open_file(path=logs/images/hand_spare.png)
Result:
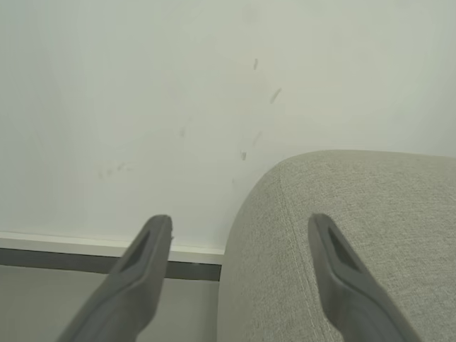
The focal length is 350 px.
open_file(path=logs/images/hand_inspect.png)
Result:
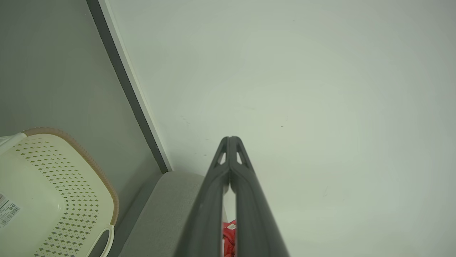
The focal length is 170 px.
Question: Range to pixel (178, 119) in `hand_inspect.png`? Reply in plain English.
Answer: 64.4 cm, roughly.

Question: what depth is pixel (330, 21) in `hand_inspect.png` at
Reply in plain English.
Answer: That's 40.4 cm.

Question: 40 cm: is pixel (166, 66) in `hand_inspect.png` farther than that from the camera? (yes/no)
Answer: yes

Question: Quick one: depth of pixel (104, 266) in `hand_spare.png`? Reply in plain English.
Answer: 56.6 cm, roughly.

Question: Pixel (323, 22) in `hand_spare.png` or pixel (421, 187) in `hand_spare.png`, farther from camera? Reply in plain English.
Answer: My answer is pixel (323, 22) in `hand_spare.png`.

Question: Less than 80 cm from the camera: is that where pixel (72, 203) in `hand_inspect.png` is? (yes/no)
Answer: yes

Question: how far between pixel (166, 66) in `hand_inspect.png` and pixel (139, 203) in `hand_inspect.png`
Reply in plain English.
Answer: They're about 48.3 cm apart.

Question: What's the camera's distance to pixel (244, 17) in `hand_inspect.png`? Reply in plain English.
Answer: 45.1 cm.

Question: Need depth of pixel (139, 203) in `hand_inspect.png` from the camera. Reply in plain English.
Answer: The depth is 60.4 cm.

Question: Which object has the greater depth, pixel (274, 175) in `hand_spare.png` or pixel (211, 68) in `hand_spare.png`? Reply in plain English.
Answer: Pixel (211, 68) in `hand_spare.png` is the farther one.

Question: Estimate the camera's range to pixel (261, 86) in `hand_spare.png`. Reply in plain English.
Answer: Maybe 45.5 cm.

